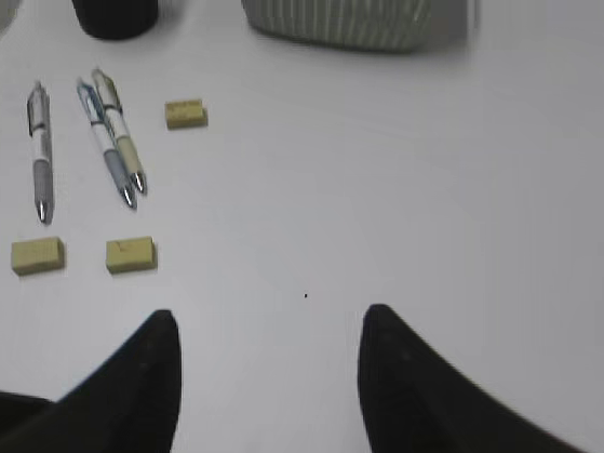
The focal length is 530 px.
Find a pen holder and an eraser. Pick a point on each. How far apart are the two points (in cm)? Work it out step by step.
Pen holder: pixel (104, 18), depth ≈ 46.8 cm
Eraser: pixel (34, 256), depth ≈ 35.9 cm
Offset across the image ≈ 20.5 cm
Depth offset = 46.8 - 35.9 = 10.9 cm
Straight-line distance = √(offset across the image² + depth offset²) = √(20.5² + 10.9²) = 23.2 cm
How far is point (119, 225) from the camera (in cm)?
38.7
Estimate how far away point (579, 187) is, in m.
0.410
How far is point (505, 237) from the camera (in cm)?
38.6
